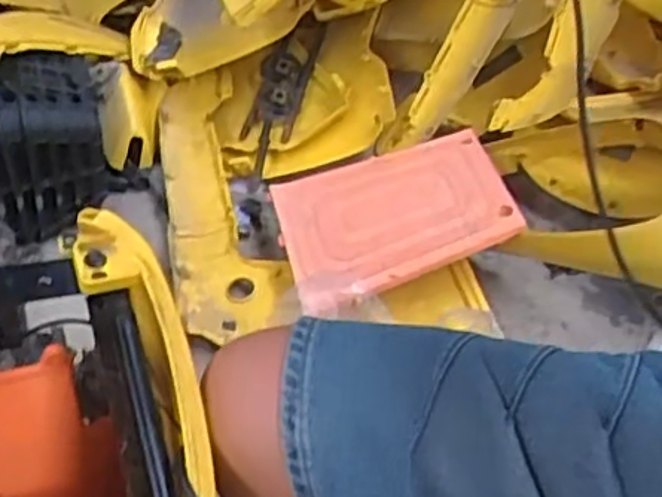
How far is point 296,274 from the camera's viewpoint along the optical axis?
120.4 cm

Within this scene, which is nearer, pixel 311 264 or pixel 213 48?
pixel 311 264

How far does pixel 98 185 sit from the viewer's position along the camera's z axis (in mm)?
1432

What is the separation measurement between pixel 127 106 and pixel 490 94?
0.635m

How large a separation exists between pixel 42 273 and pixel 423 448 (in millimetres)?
284

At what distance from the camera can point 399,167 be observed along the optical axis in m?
1.285

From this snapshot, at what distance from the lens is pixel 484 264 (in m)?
1.290

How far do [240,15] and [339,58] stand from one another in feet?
0.885

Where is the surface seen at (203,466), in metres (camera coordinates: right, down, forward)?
(-0.083, 0.141, 0.553)

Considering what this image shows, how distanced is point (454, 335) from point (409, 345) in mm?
31

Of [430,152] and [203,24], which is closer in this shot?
[430,152]

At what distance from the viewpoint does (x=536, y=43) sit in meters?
1.457

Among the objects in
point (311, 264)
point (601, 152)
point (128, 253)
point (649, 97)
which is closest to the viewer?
point (128, 253)

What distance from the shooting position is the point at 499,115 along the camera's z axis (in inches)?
53.91

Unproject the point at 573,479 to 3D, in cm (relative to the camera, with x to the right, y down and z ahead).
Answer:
(14.0, 13.3, 49.6)

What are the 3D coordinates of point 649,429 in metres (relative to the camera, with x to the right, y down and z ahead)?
(0.190, 0.108, 0.514)

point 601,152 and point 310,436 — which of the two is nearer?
point 310,436

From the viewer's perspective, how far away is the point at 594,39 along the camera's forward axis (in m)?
1.400

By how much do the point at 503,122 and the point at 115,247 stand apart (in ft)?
2.929

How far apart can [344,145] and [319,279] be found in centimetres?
35.2

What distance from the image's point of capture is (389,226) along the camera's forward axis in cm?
120.9

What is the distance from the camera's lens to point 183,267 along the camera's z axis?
1294mm

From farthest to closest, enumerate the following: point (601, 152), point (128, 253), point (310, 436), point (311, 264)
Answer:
point (601, 152), point (311, 264), point (128, 253), point (310, 436)
